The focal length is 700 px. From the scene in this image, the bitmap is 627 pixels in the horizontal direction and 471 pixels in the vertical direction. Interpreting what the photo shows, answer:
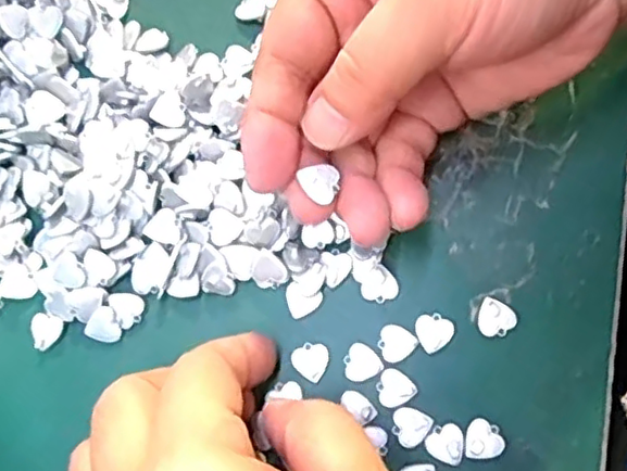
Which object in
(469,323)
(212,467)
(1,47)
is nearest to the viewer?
(212,467)

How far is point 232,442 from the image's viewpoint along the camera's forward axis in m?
0.17

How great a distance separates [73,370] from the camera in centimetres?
24.1

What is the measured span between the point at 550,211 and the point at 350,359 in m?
0.08

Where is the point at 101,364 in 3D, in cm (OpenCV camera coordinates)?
(-7.2, 4.4, 23.9)

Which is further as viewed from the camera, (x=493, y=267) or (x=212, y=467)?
(x=493, y=267)

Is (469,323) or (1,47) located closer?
(469,323)

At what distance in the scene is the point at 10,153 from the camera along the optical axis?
252 mm

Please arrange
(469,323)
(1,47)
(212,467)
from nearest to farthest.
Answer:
1. (212,467)
2. (469,323)
3. (1,47)

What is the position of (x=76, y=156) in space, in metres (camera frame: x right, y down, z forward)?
(-0.085, -0.028, 0.252)

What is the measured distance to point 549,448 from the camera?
219 mm

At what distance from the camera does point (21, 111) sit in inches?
10.17

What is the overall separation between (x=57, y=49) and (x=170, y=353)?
12.1 centimetres

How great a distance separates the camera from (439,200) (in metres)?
0.24

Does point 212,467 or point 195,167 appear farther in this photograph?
point 195,167

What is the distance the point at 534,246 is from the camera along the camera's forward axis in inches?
9.20

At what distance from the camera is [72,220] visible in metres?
0.24

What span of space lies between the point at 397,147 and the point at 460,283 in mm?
52

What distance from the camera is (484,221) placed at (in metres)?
0.24

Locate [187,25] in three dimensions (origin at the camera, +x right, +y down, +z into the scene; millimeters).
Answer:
(-48, -80, 265)

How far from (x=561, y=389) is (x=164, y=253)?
140mm

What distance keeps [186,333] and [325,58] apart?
4.13 inches
